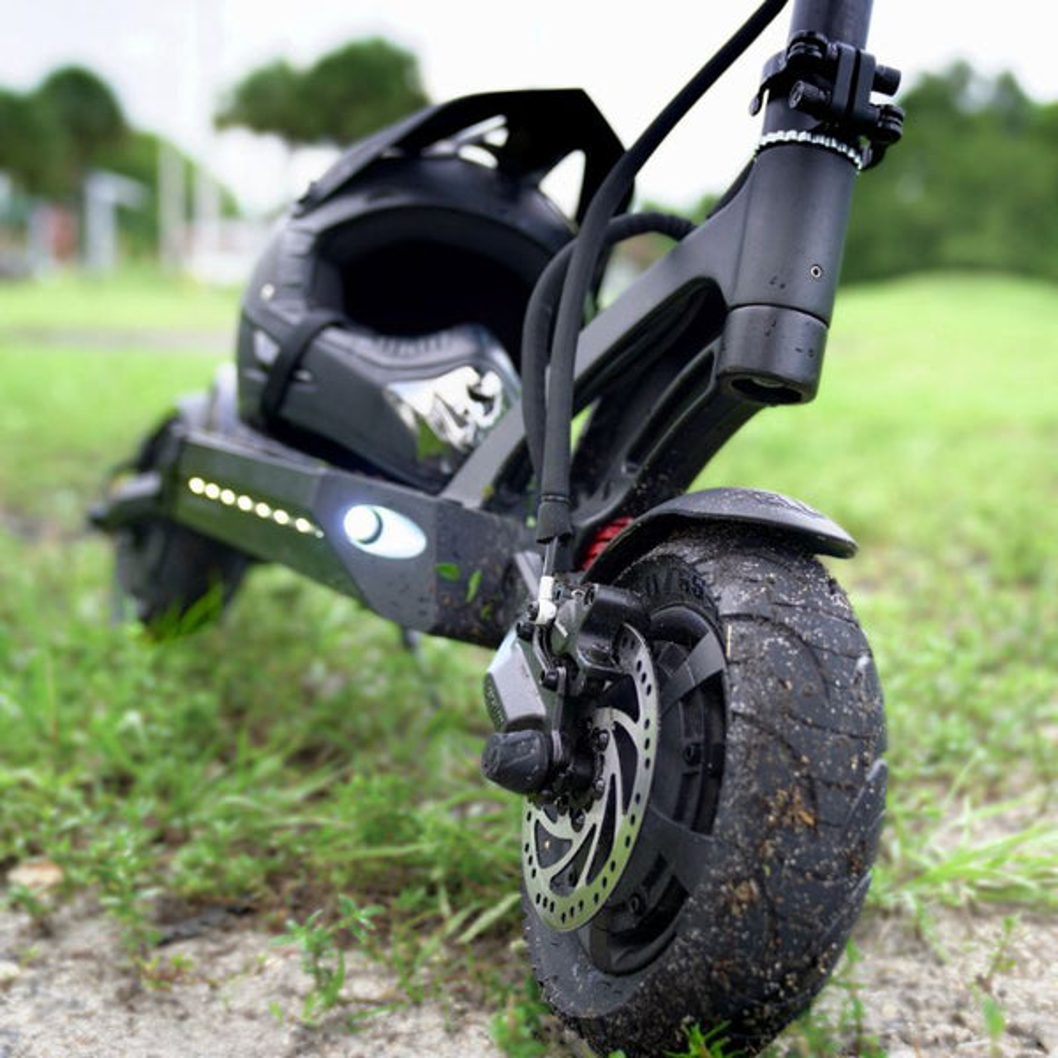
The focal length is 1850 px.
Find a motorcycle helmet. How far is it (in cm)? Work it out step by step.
Pixel: (415, 284)
Edge pixels: (298, 443), (552, 90)
Apparent span = √((552 - 298)² + (443 - 90)²) = 435 px
Actual span ≈ 29.8 cm
Depth = focal length · actual span / apparent span = 1850 · 29.8 / 435 = 126.7 cm
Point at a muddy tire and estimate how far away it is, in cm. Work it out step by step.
Pixel: (732, 810)
Edge pixels: (679, 1048), (790, 545)
Apparent span = √((790 - 679)² + (1048 - 545)²) = 515 px
Actual span ≈ 24.6 cm
Depth = focal length · actual span / apparent span = 1850 · 24.6 / 515 = 88.4 cm
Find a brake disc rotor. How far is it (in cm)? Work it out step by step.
Pixel: (610, 806)
Edge pixels: (551, 926), (646, 640)
Apparent span = √((646 - 551)² + (926 - 640)²) = 301 px
Actual span ≈ 15.2 cm
Depth = focal length · actual span / apparent span = 1850 · 15.2 / 301 = 93.4 cm
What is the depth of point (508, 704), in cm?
99.4
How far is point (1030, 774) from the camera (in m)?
1.351
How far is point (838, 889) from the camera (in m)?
0.871
